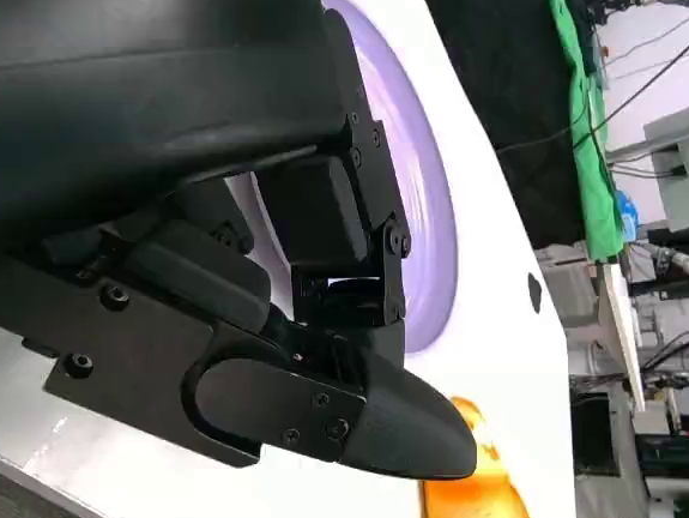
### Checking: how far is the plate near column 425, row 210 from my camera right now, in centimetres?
It's about 34.6 centimetres away.

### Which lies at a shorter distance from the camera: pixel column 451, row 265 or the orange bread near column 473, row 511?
The closer one is the orange bread near column 473, row 511.

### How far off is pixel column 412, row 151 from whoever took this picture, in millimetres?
348 millimetres, roughly.

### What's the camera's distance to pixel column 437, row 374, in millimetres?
Close to 327 millimetres.

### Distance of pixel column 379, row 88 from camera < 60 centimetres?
Yes

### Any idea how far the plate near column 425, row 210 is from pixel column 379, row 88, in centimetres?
Estimated: 9.2 centimetres.

